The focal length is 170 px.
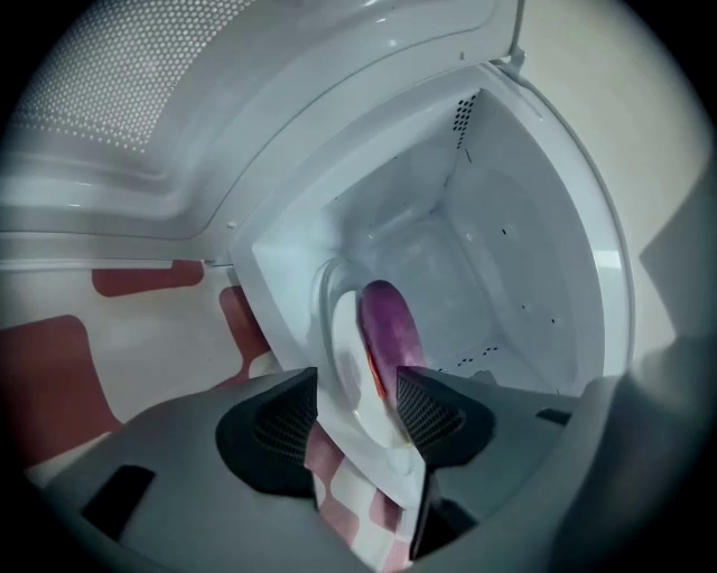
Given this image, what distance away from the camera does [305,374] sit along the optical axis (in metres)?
0.081

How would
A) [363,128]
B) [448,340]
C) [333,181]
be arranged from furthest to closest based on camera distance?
[448,340]
[333,181]
[363,128]

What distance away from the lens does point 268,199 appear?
85 millimetres

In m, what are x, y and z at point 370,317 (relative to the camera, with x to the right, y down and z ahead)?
(0.009, 0.026, 0.134)

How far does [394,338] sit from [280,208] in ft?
0.397

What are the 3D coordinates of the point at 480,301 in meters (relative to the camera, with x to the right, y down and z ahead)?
(0.213, 0.029, 0.260)

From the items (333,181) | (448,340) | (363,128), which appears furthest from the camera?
(448,340)

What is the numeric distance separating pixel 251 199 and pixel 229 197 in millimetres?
12

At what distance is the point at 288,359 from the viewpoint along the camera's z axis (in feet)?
0.331

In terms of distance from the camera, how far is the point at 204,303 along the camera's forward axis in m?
0.091

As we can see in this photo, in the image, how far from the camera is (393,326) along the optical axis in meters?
0.128

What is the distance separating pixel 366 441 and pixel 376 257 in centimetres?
27.4

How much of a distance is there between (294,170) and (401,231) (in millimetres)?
248

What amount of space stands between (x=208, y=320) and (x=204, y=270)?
3.9cm

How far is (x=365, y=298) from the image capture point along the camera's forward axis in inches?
5.58

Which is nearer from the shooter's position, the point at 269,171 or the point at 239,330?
the point at 269,171

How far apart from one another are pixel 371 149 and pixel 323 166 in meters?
0.030

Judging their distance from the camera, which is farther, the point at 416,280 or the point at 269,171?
the point at 416,280

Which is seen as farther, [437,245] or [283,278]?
[437,245]

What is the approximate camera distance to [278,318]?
99 millimetres

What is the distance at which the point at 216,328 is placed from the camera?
0.302 feet

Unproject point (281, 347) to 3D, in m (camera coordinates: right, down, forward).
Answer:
(-0.050, 0.041, 0.101)

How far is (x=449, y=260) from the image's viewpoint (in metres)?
0.277
